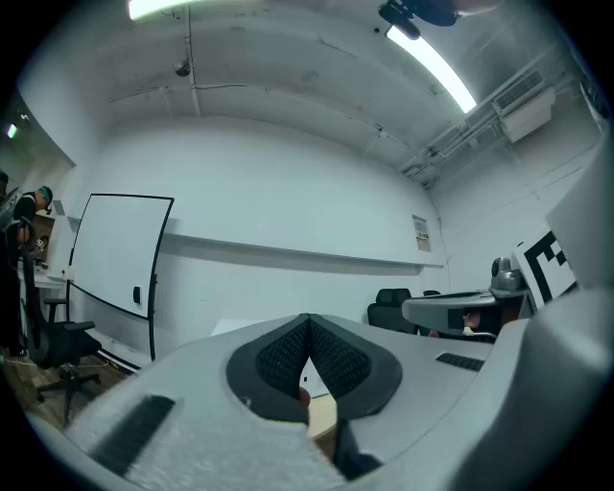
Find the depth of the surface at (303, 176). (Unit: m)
around 1.396 meters
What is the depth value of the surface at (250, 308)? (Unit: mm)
around 1072 millimeters
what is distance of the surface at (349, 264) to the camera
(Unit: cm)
around 141.5 centimeters
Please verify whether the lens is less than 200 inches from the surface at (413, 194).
yes
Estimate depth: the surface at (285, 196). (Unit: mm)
around 1278 millimeters
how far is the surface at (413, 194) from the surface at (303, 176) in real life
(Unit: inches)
around 75.1 inches
